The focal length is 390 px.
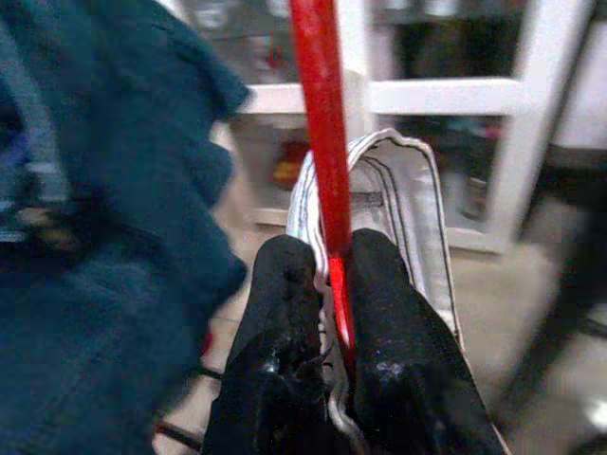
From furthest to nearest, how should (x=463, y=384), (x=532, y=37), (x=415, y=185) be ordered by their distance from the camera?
(x=532, y=37)
(x=415, y=185)
(x=463, y=384)

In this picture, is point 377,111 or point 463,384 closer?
point 463,384

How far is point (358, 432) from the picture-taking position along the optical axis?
0.07 m

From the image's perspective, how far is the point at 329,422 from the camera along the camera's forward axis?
0.215 feet

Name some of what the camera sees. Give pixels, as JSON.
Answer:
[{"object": "red hanger", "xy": [323, 141]}]

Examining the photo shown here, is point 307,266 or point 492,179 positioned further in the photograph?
point 492,179

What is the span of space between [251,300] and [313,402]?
22 millimetres

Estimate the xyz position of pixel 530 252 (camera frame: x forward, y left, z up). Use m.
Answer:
(0.980, -0.577, -0.076)

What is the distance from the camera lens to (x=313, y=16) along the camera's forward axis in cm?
6.3

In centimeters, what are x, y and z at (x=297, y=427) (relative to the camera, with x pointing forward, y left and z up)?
(6.0, 0.1, -3.2)

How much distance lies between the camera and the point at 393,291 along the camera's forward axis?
0.228 ft

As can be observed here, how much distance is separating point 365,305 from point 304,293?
1.3 centimetres

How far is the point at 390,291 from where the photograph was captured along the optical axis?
69mm

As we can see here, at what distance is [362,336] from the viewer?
0.209 feet

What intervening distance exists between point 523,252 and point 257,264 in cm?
106.8

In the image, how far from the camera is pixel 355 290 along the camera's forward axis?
7.3 cm

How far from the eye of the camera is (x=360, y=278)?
74mm
